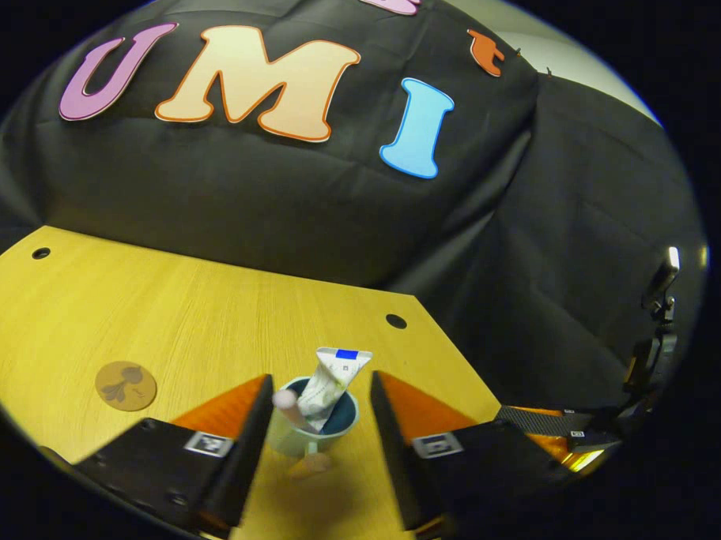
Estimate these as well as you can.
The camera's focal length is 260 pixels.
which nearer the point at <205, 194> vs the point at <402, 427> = the point at <402, 427>
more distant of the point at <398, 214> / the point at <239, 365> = the point at <398, 214>
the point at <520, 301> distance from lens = 0.641 m
